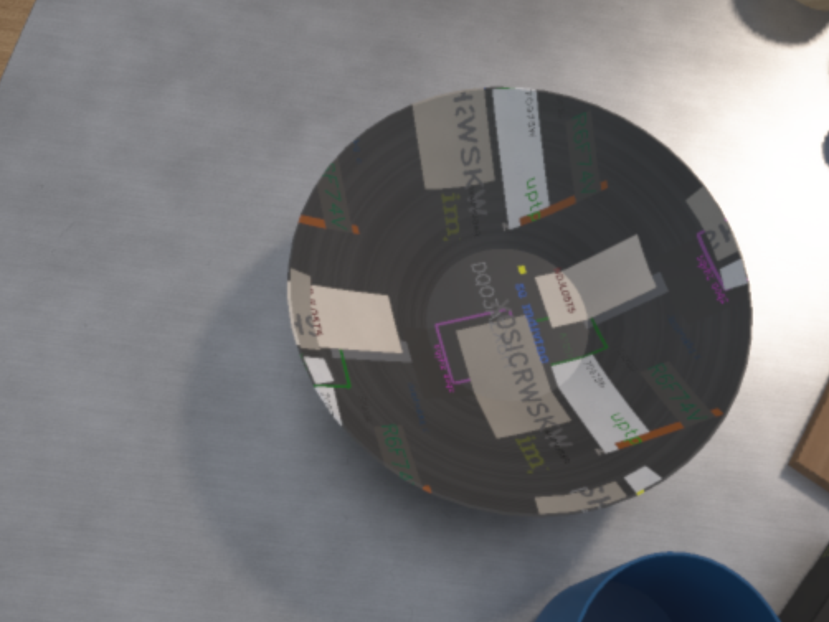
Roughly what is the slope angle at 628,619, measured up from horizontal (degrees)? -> 0
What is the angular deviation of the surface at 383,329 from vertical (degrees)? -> 49
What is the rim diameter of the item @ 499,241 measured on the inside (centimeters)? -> 19
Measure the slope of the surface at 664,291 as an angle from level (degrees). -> 41
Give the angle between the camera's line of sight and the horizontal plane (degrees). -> 67
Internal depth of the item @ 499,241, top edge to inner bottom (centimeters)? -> 5
